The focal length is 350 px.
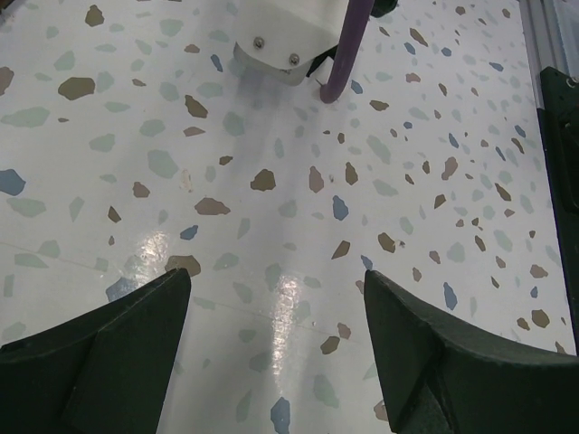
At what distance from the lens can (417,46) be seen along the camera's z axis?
361 mm

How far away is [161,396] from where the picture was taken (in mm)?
116

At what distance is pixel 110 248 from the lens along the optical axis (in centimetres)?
18.8

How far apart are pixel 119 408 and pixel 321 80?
270 millimetres

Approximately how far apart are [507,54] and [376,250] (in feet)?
1.131

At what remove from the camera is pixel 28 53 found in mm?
212

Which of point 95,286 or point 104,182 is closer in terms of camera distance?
point 95,286

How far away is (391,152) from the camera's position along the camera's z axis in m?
0.290

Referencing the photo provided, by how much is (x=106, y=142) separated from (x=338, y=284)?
16.7cm

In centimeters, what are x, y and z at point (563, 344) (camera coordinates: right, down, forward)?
(21.2, 9.9, 27.6)

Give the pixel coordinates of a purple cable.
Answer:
(348, 50)

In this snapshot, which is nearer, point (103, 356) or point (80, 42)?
point (103, 356)

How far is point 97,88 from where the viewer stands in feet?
0.721

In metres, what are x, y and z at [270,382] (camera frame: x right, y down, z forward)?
(-0.014, 0.088, 0.191)

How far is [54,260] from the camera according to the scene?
177mm

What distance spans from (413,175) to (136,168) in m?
0.208

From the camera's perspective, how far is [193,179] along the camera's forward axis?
0.721 feet

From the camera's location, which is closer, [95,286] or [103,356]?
[103,356]
